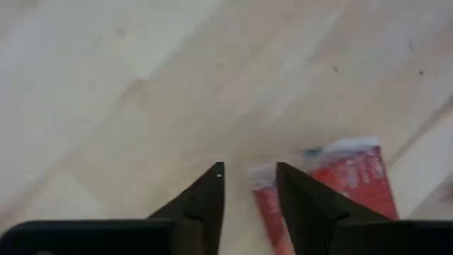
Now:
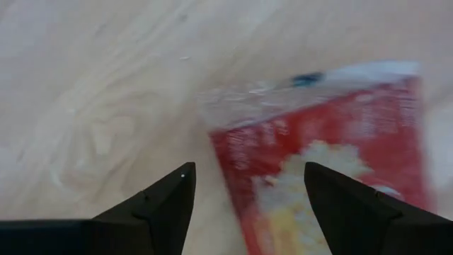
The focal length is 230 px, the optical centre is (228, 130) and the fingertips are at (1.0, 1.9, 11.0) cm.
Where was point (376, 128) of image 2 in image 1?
[358, 180]
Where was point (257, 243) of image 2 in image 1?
out of view
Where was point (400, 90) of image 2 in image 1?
[371, 155]
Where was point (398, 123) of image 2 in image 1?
[371, 176]
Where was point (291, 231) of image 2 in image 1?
out of view
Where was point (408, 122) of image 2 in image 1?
[377, 175]
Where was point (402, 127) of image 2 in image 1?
[374, 179]
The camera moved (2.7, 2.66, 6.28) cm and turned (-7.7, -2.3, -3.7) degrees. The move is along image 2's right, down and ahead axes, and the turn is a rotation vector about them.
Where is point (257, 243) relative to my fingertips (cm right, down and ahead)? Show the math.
In image 1: out of view, so can't triangulate
Depth by eye ≈ 12.8 cm
Right of the camera = (x - centre x) × depth / focal length = (257 - 228) × 12.8 / 230 = 1.6 cm
Down from the camera = (y - centre y) × depth / focal length = (243 - 130) × 12.8 / 230 = 6.3 cm
From the fingertips = (right, down, depth) - fingertips = (1.6, 6.3, 12.8) - (1.0, 1.9, 11.0) = (0.6, 4.4, 1.8) cm
If I closed now, would that point be between the fingertips? no
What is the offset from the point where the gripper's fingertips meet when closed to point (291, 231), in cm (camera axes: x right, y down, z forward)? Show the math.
In image 1: out of view, so can't triangulate
Depth by eye ≈ 12.6 cm
Right of the camera = (x - centre x) × depth / focal length = (291 - 228) × 12.6 / 230 = 3.5 cm
Down from the camera = (y - centre y) × depth / focal length = (231 - 130) × 12.6 / 230 = 5.5 cm
From the fingertips = (right, down, depth) - fingertips = (3.5, 5.5, 12.6) - (1.0, 1.9, 11.0) = (2.5, 3.6, 1.6) cm
If I closed now, would that point be between the fingertips? no
